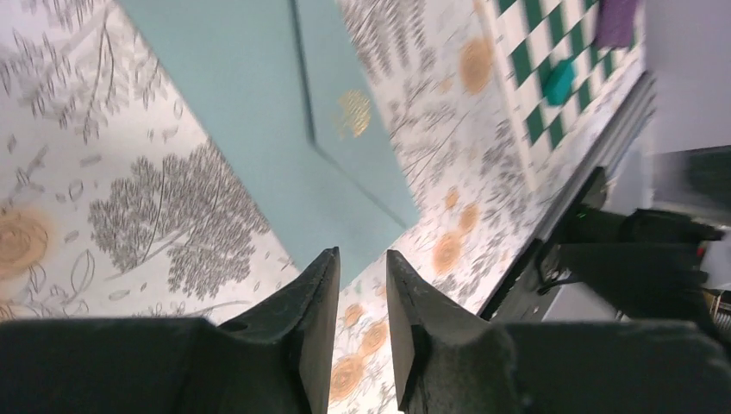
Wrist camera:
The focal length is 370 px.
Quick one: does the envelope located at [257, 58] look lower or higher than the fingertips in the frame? Higher.
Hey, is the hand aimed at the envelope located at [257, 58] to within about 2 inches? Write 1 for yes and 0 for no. 0
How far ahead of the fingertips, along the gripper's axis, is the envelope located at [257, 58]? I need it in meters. About 0.117 meters.
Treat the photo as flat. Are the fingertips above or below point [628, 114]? Below.
